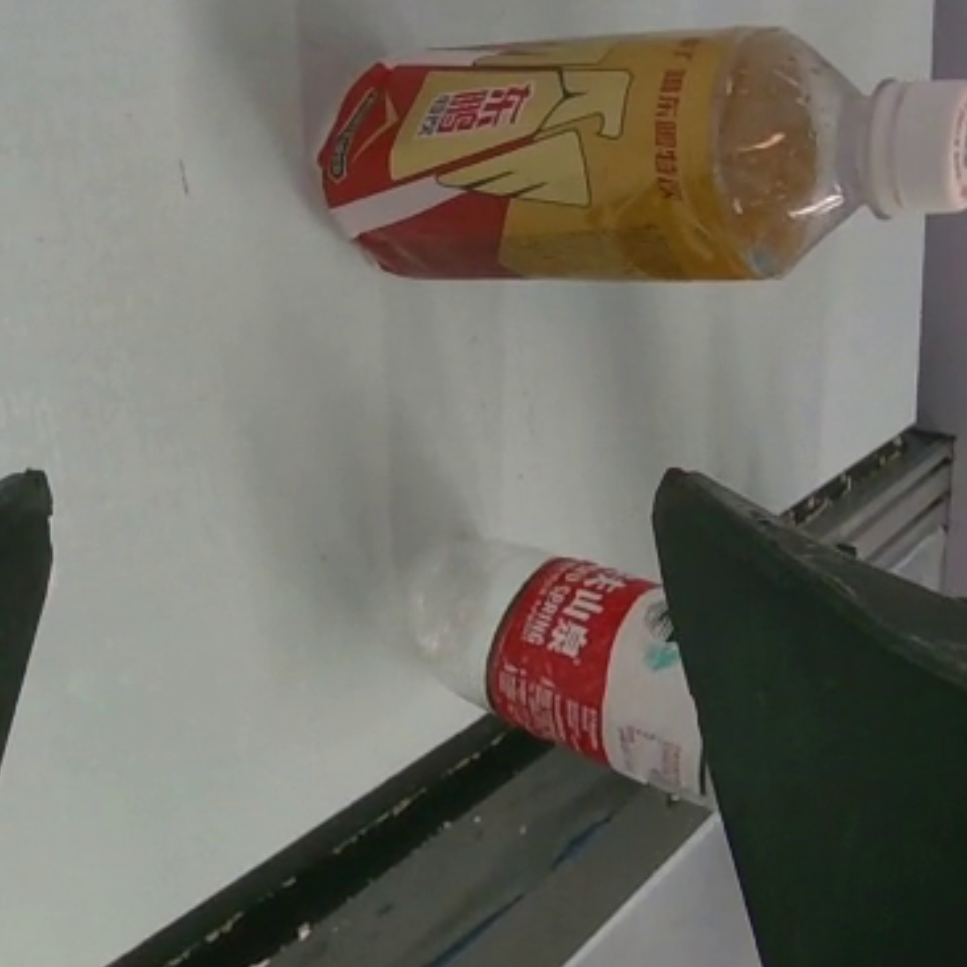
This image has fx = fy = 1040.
- the white cap at [926, 157] left-right relation to gripper: right
- left or right from the gripper to the bottle at [698, 157]: right
- the white cap at [926, 157] approach depth from the fingertips: 99 millimetres
